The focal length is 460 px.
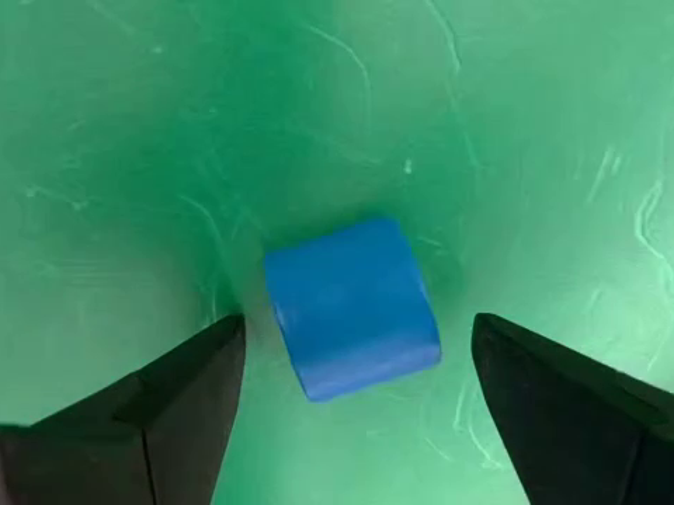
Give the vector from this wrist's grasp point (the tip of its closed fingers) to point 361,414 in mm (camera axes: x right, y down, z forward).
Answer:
(2, 25, 13)

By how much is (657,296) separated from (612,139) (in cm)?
5.0

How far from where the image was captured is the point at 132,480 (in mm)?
54

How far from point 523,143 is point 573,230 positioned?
0.026 meters

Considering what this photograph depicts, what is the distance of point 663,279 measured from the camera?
11.7 centimetres

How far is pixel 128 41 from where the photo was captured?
7.3 cm

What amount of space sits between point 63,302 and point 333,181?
0.201ft

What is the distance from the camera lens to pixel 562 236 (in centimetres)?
10.4

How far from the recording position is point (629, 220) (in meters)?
0.106

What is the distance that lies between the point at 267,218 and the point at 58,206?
40mm

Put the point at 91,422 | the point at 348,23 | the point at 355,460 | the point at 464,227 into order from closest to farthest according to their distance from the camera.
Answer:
1. the point at 91,422
2. the point at 348,23
3. the point at 464,227
4. the point at 355,460

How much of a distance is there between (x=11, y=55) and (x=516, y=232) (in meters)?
0.101

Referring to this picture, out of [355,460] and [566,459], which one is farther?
[355,460]

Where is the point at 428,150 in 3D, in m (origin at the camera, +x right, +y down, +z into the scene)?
(0.018, -0.020, 0.089)

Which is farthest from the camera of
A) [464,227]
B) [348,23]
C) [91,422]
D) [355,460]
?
[355,460]

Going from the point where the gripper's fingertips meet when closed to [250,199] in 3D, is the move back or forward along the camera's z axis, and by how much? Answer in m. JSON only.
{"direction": "back", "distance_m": 0.020}

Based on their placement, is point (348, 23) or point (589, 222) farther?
point (589, 222)

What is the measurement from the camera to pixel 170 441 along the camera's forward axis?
0.064m

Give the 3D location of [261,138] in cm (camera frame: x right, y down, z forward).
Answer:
(-1.4, -2.1, 8.4)

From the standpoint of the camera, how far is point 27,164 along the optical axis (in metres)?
0.079

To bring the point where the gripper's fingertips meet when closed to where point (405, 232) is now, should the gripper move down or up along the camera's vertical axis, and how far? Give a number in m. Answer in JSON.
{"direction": "up", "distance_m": 0.023}

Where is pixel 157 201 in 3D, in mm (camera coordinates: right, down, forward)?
(-35, -10, 86)

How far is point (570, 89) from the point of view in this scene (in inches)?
3.46

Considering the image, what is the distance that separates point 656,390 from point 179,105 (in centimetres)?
8.9

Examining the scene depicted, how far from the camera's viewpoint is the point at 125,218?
8.6 cm

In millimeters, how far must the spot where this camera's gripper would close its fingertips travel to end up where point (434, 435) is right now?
46
